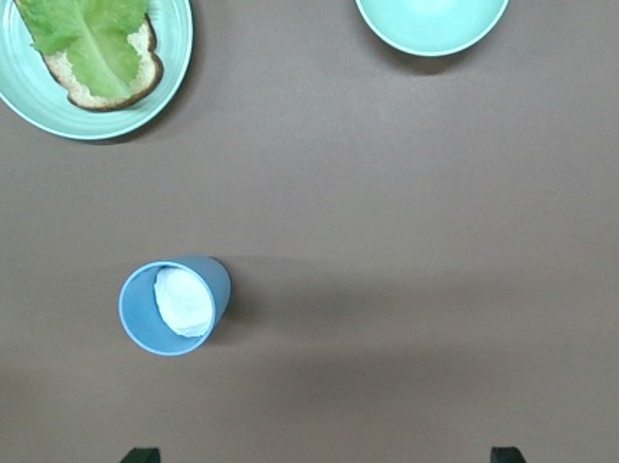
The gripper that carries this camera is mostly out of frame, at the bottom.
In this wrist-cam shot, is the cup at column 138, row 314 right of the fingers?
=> no
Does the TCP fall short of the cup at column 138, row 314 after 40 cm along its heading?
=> no
